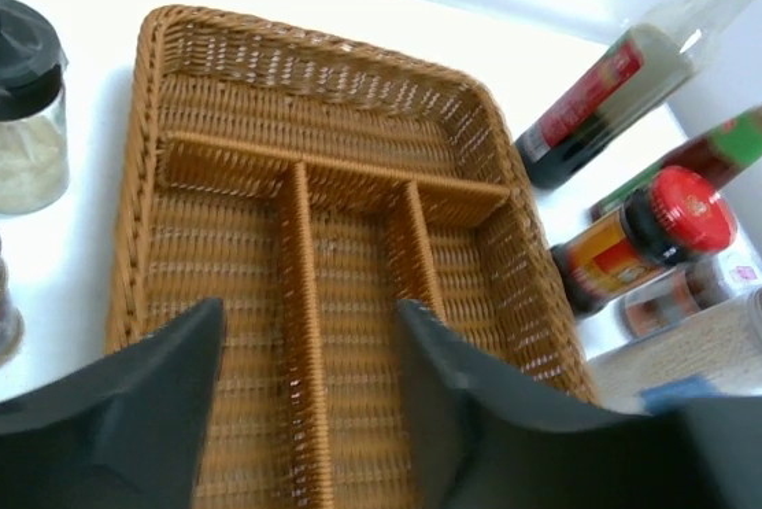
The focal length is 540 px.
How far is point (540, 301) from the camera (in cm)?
37.5
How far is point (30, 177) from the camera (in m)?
0.305
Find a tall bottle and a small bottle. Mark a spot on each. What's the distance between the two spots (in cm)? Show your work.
Tall bottle: pixel (668, 45), depth: about 39.6 cm
Small bottle: pixel (673, 222), depth: about 35.1 cm
Offset across the image: about 13.8 cm
Depth offset = 39.6 - 35.1 = 4.5 cm
Distance = sqrt(offset across the image^2 + depth offset^2) = sqrt(13.8^2 + 4.5^2) = 14.5 cm
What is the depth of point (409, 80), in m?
0.455
